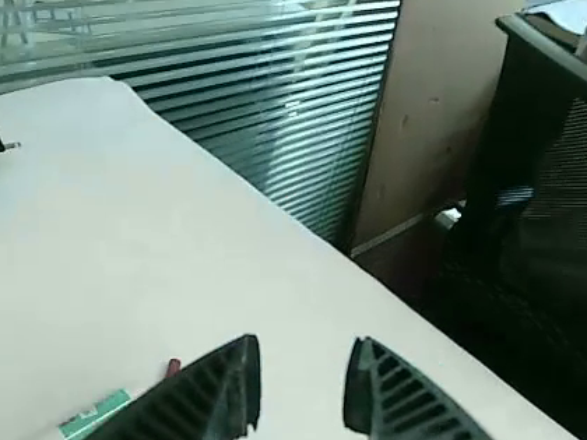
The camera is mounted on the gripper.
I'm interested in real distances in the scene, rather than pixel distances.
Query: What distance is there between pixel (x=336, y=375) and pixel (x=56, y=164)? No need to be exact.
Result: Estimated: 0.32 metres.
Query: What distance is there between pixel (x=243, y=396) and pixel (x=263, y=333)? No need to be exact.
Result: Estimated: 0.36 metres.
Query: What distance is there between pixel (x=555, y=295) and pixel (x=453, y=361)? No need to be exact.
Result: Estimated: 0.24 metres.
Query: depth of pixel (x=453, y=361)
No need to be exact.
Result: 0.51 metres or so.
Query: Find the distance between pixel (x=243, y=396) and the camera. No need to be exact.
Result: Around 0.12 metres.
